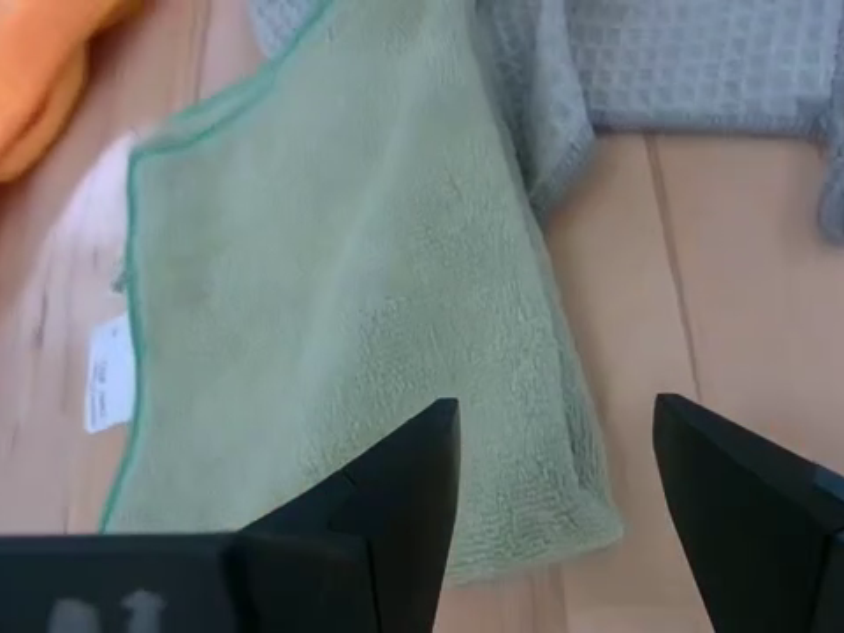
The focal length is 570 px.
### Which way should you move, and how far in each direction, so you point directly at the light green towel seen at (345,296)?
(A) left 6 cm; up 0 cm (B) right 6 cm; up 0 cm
A

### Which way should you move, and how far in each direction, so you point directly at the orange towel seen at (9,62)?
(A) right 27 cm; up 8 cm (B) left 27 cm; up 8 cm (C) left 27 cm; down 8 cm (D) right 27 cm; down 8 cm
B

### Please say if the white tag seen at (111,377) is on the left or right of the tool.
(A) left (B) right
A

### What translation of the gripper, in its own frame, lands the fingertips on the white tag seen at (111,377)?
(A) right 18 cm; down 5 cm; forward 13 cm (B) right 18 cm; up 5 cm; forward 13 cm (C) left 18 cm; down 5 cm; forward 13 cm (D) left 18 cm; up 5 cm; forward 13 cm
C

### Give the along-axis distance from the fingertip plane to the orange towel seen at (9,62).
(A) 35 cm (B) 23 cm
B

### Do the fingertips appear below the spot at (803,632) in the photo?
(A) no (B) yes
A

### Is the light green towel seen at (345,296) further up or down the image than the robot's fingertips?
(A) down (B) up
B

